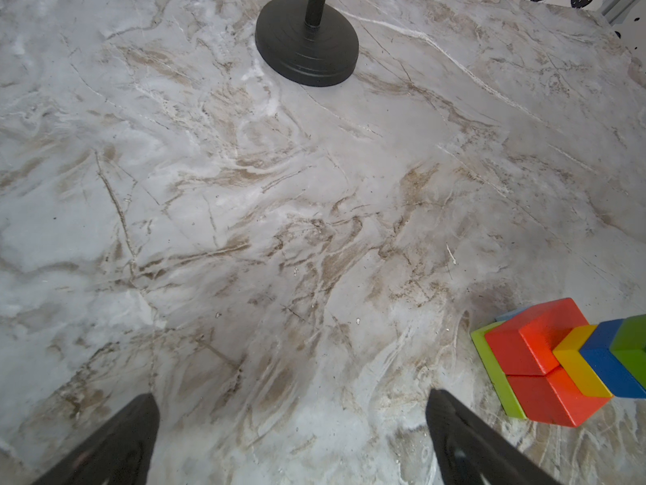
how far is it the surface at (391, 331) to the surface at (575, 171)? 31.9 cm
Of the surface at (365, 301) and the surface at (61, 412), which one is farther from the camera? the surface at (365, 301)
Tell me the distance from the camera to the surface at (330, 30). 30.7 cm
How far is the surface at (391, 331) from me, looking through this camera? 21.6 cm
